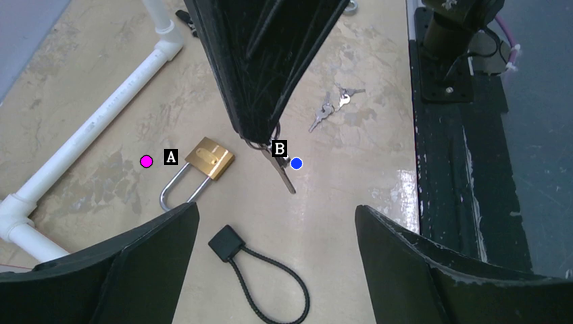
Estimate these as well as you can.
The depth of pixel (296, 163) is 402 millimeters.
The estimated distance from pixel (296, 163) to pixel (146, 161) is 221 millimeters.
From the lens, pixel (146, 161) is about 427 millimeters away.
